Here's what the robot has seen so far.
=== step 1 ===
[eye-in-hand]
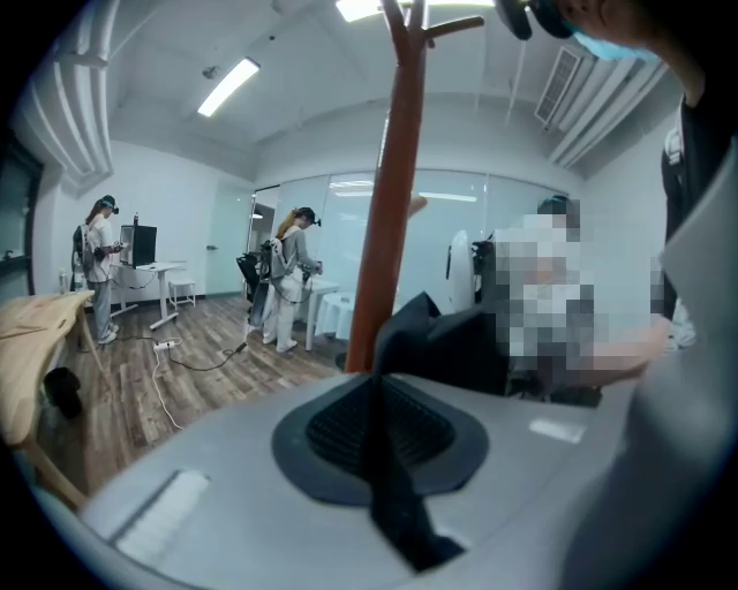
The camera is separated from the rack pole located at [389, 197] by 0.13 m.
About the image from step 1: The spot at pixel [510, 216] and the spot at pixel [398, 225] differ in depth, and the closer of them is the spot at pixel [398, 225].
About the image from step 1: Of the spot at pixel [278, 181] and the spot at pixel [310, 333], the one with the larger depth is the spot at pixel [278, 181].
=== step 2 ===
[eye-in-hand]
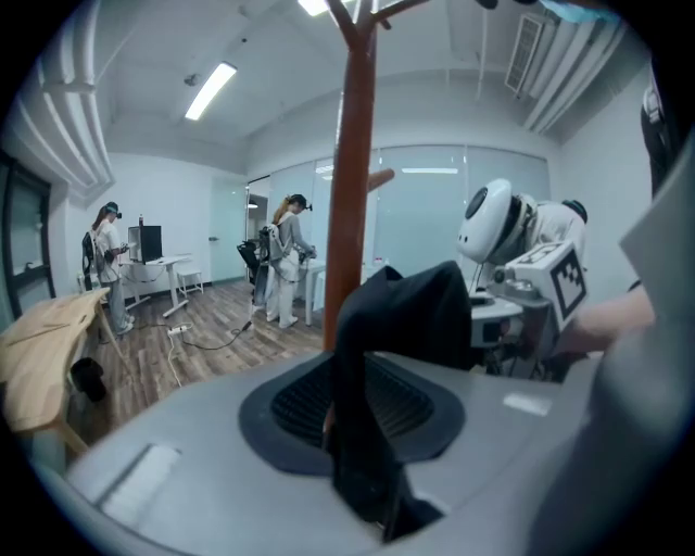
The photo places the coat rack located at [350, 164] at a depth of 0.13 m.
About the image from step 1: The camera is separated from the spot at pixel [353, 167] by 2.28 m.
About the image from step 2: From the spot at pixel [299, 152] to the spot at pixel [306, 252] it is 2.17 m.
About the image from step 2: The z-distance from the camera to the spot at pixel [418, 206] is 1.90 m.
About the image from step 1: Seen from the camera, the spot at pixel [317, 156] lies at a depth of 2.48 m.
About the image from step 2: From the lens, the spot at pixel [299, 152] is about 2.52 m away.
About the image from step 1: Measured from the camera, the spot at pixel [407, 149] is 0.12 m away.
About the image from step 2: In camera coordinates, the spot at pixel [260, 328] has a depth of 1.88 m.
